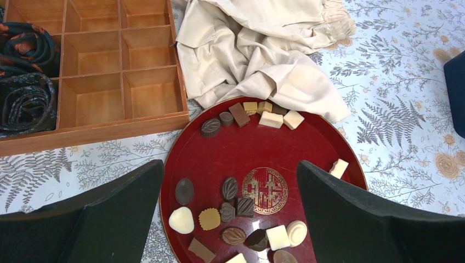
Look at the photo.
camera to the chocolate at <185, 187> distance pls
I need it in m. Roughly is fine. Approximately 0.32 meters
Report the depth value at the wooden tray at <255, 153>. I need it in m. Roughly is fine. Approximately 0.37 meters
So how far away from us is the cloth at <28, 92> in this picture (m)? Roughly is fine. Approximately 0.33 meters
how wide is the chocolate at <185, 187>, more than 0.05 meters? Nope
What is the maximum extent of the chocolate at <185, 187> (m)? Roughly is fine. Approximately 0.04 meters
